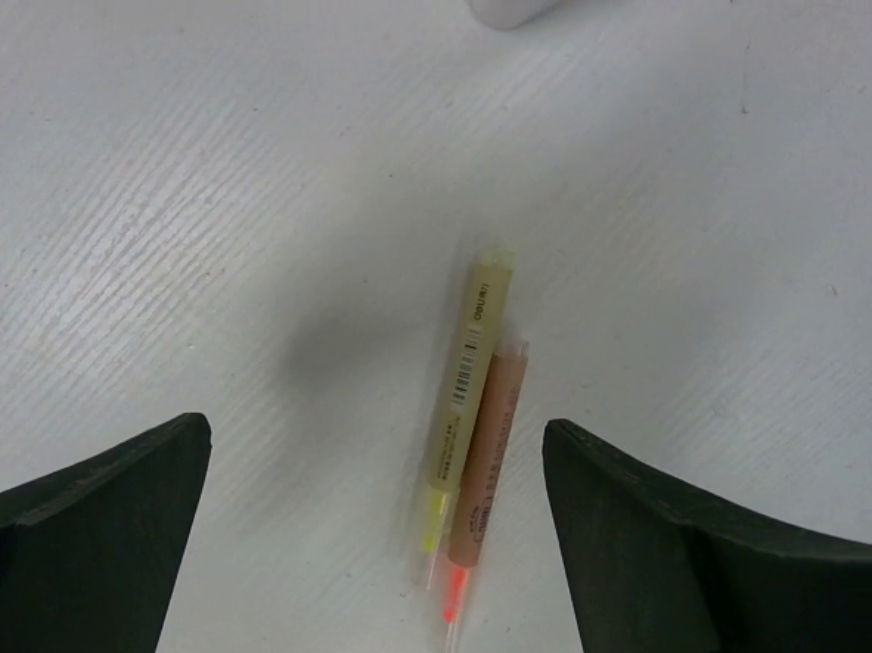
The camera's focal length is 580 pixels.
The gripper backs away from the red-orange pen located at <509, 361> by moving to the left.
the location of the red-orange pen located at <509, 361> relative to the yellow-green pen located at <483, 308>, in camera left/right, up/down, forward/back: 0.009 metres right, 0.017 metres down and 0.004 metres forward
